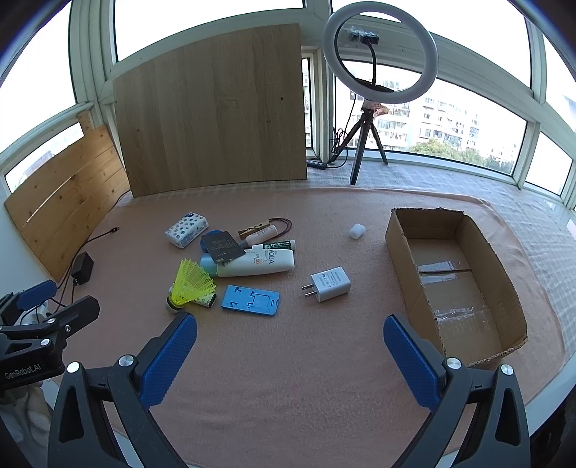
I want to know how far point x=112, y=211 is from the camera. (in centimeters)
Point x=112, y=211 sits about 53.8cm away.
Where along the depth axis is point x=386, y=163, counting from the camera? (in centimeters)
58.8cm, roughly.
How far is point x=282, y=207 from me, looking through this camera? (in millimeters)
Somewhere near 452mm.
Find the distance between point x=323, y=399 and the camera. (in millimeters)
203mm or so.
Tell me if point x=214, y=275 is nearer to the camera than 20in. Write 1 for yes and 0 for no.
1
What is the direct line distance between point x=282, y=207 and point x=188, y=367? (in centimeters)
The distance is about 34.2cm.
